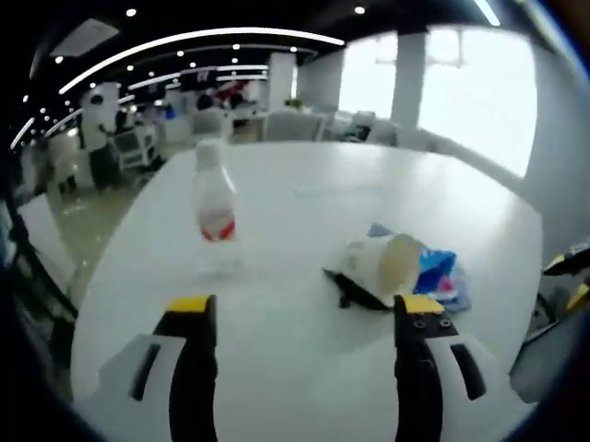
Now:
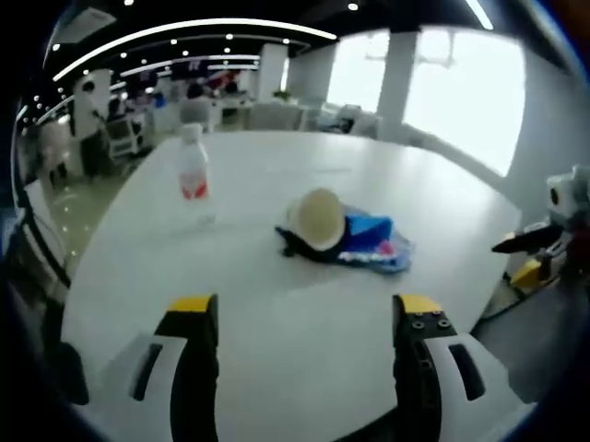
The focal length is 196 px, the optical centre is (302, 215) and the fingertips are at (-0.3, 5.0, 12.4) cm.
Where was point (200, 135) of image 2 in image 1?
[221, 156]
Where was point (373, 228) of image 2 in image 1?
[438, 266]
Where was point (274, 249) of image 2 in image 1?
[327, 299]
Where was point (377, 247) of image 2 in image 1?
[438, 284]
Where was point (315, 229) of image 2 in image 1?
[388, 280]
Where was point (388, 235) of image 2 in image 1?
[449, 270]
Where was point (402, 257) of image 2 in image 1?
[462, 293]
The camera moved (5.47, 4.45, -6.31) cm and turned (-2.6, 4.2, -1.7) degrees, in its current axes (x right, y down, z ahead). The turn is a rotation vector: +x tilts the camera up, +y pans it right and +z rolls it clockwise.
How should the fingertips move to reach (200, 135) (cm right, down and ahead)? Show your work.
Same point in image 1: (221, 156)
Lens distortion: too large to triangulate
Depth by eye ≈ 24.9 cm
Right of the camera ≈ -15.4 cm
Down from the camera ≈ -12.0 cm
From the fingertips = (right, down, depth) - fingertips = (-15.4, -12.0, 24.9) - (-0.3, 5.0, 12.4) = (-15.1, -17.0, 12.5) cm
Between the fingers? no
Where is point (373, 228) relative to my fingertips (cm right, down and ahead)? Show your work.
Same point in image 1: (438, 266)
Lens distortion: too large to triangulate
Depth by eye ≈ 31.2 cm
Right of the camera ≈ 11.9 cm
Down from the camera ≈ 2.2 cm
From the fingertips = (right, down, depth) - fingertips = (11.9, 2.2, 31.2) - (-0.3, 5.0, 12.4) = (12.2, -2.8, 18.8) cm
Between the fingers? no
